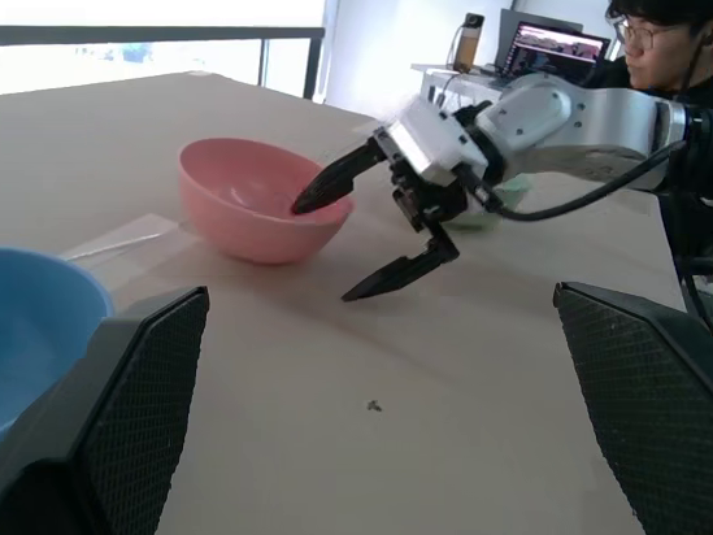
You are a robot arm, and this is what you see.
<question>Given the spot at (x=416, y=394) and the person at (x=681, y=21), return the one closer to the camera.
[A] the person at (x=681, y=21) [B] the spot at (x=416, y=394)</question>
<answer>[B]</answer>
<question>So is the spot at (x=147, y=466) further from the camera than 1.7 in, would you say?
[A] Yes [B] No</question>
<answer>[A]</answer>
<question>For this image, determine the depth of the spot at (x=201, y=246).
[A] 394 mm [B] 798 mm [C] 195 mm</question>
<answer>[A]</answer>
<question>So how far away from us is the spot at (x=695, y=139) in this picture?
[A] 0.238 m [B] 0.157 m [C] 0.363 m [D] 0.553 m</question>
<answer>[C]</answer>
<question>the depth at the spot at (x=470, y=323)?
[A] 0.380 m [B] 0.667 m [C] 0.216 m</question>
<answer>[A]</answer>
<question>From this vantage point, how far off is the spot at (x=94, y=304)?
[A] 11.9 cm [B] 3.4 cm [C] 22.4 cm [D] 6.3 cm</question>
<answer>[C]</answer>
